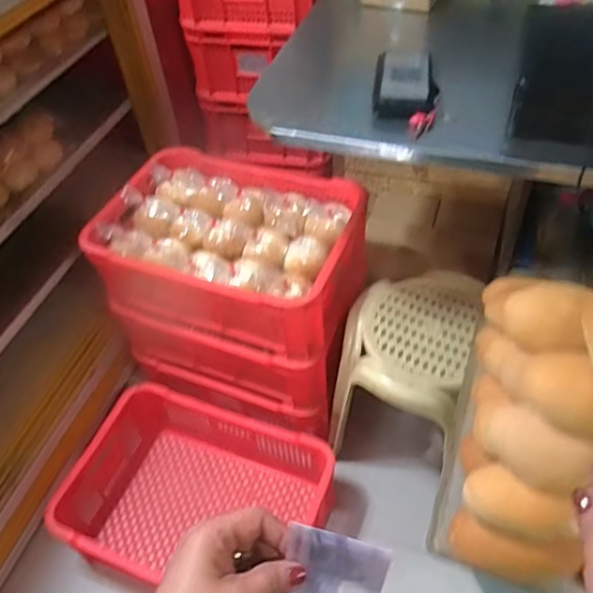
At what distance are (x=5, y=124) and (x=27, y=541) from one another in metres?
0.864

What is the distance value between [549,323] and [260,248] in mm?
613

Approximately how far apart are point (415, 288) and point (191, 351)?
495 millimetres

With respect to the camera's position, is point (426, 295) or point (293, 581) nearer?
point (293, 581)

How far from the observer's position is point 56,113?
1179 millimetres

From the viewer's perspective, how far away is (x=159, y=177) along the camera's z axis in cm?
124.6

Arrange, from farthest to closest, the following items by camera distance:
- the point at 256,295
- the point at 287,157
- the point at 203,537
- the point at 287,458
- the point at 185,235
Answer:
the point at 287,157 → the point at 287,458 → the point at 185,235 → the point at 256,295 → the point at 203,537

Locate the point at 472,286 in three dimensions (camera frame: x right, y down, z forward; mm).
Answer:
(350, -20, 1120)

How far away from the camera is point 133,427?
130.3cm

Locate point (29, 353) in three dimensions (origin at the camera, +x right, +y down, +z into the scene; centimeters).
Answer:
(-58.8, 12.5, 124.2)

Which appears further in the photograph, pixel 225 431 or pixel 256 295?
pixel 225 431

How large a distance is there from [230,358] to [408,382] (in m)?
0.402

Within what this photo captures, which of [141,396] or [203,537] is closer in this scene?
[203,537]

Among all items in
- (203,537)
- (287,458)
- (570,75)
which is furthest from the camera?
(287,458)

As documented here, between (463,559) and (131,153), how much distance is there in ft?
3.785

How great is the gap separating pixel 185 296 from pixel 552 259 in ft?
2.565

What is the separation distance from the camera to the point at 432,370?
1.001m

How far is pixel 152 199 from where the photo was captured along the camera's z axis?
1.198 meters

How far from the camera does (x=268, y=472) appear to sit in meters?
1.314

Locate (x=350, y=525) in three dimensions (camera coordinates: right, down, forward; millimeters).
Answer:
(119, 506, 1244)

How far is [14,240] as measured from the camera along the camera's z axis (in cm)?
113.2

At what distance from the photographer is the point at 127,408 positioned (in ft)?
4.127

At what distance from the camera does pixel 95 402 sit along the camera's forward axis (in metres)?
1.353
